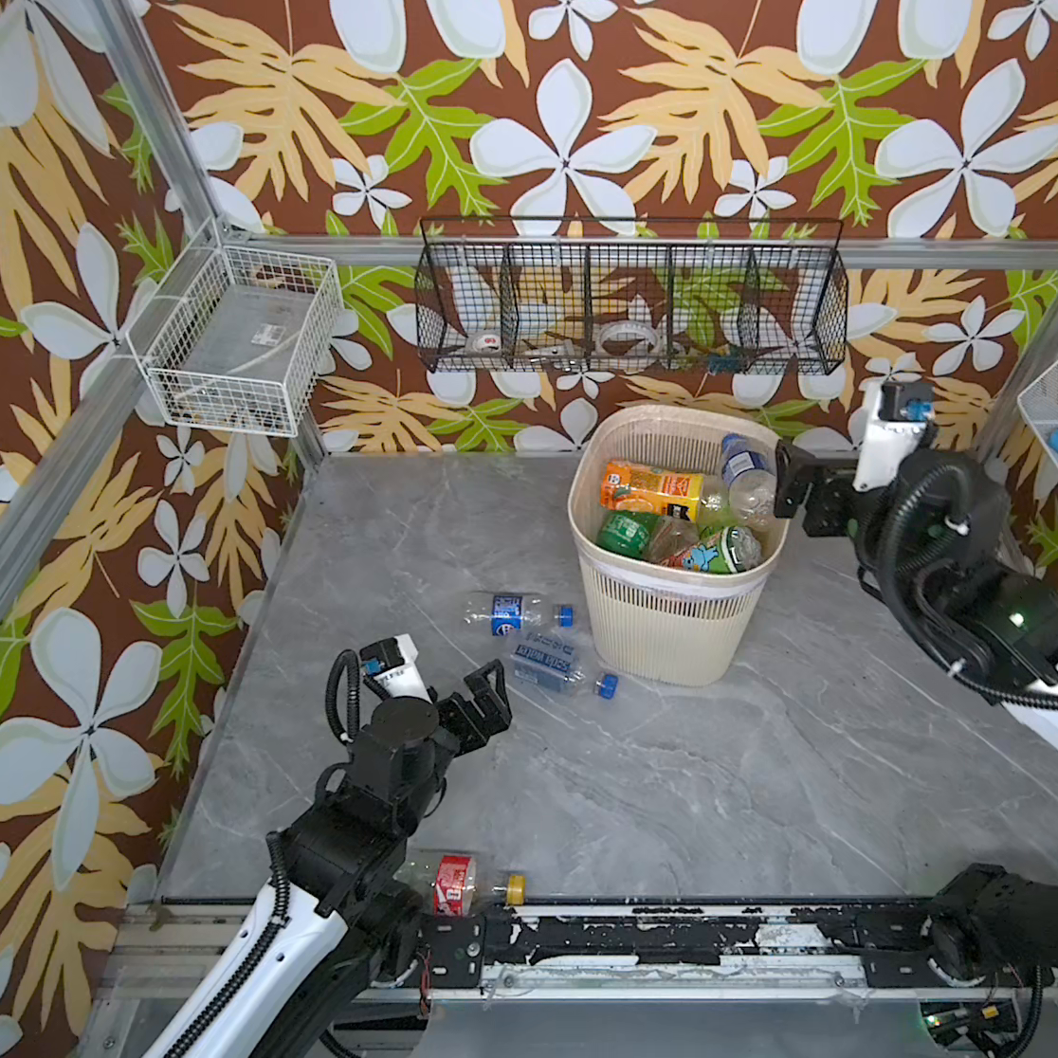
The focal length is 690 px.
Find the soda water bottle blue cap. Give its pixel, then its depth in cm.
(547, 661), 92.0 cm
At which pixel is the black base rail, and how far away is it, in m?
(920, 940), 0.758 m
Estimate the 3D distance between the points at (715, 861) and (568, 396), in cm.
73.6
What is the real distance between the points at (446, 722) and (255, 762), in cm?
37.0
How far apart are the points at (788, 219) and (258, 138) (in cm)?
67.5
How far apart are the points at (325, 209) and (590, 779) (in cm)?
81.8
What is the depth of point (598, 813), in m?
0.85
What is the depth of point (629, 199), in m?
0.90
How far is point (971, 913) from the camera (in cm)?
63.9
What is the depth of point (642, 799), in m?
0.87
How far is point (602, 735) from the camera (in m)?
0.91
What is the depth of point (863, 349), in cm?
108.7
